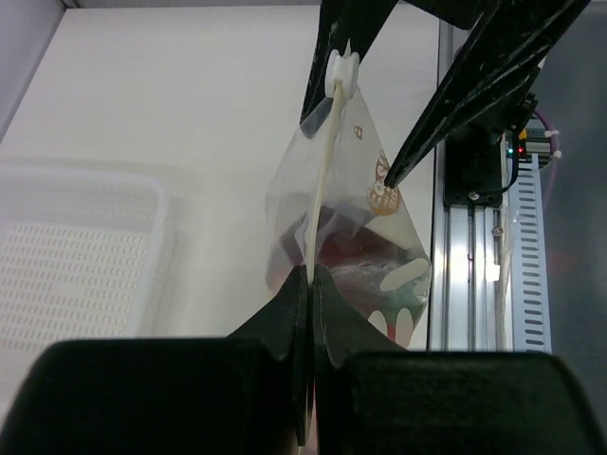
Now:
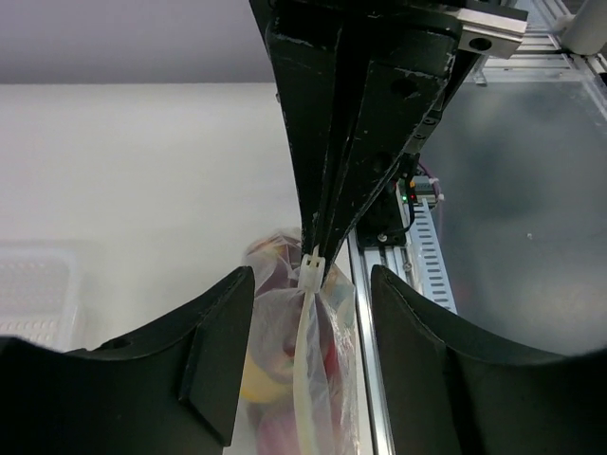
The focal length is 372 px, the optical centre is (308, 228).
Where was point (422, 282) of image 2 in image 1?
[511, 252]
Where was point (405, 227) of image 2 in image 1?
[504, 186]
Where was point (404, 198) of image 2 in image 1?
[510, 151]
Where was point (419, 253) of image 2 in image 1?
[515, 218]
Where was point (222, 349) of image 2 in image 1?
on the gripper
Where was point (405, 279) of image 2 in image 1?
[492, 244]
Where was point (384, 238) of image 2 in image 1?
[476, 196]
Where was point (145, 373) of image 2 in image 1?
on the gripper
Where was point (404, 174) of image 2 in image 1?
[512, 126]
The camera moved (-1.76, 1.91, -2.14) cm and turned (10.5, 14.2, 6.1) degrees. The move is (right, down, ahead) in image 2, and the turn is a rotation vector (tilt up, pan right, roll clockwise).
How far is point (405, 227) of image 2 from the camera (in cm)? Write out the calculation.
Same point in image 1: (504, 186)
Lens distortion: small
With the camera's turn undone = (504, 186) rotated by (-10.5, -14.2, -6.1) degrees = (395, 241)
Parallax in y = 241 − 227 = 14 px
Pixels from centre = 241 − 228 = 13 px
Depth = (focal length × move down − pixels from centre × move ahead) / parallax = (372 × 1.91 − 13 × (-2.14)) / 14 = (710.52 − (-27.82)) / 14 = 738.34 / 14 = 52.7 cm
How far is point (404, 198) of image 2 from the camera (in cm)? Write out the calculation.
Same point in image 1: (510, 151)
Lens distortion: small
With the camera's turn undone = (510, 151) rotated by (-10.5, -14.2, -6.1) degrees = (395, 210)
Parallax in y = 210 − 198 = 12 px
Pixels from centre = 210 − 228 = -18 px
Depth = (focal length × move down − pixels from centre × move ahead) / parallax = (372 × 1.91 − (-18) × (-2.14)) / 12 = (710.52 − 38.52) / 12 = 672 / 12 = 56.0 cm
